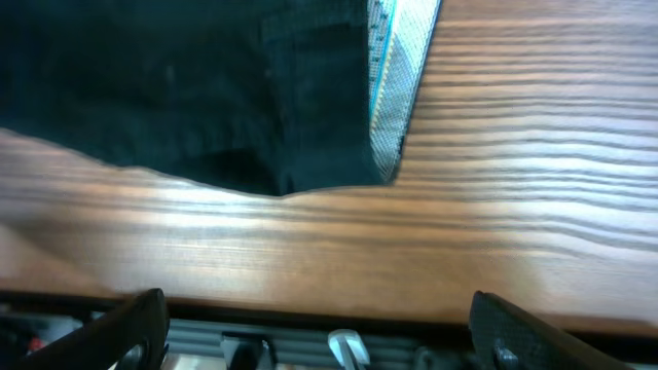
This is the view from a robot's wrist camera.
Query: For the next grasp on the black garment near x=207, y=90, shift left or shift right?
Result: Left.
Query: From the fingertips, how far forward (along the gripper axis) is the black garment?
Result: Around 4.8 inches.
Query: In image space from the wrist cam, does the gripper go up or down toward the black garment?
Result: Up.
